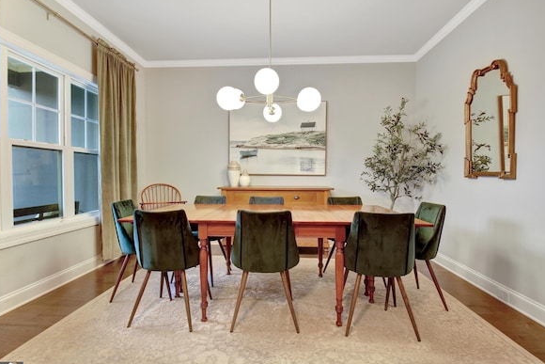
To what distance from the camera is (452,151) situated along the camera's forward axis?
10.7ft

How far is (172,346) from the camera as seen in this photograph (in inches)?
67.5

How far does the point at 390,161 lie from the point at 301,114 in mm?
1421

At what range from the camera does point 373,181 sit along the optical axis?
13.4 ft

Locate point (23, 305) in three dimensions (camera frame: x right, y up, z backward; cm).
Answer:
(-203, -101, -220)

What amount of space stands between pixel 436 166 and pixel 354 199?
4.02ft

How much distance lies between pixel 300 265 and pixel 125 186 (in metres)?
2.36

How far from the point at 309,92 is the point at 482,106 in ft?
5.74

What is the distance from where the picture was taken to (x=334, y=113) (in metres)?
4.14

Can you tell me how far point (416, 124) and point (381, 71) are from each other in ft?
3.07

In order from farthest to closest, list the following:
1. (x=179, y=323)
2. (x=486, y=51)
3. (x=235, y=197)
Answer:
1. (x=235, y=197)
2. (x=486, y=51)
3. (x=179, y=323)

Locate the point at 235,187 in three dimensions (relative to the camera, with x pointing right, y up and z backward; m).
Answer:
(-0.52, -0.08, -3.82)

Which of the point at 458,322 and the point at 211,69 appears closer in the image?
the point at 458,322

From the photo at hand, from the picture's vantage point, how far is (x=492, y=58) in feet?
8.51

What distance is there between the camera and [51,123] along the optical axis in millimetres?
2676

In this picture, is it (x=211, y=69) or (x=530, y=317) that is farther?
(x=211, y=69)

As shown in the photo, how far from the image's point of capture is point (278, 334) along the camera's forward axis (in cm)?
186

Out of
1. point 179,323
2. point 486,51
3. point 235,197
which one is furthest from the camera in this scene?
point 235,197

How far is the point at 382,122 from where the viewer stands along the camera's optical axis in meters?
3.83

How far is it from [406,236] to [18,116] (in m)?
3.24

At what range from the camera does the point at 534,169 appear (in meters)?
2.17

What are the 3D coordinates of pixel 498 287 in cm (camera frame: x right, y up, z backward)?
(198, -92, -249)

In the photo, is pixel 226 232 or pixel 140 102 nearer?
pixel 226 232
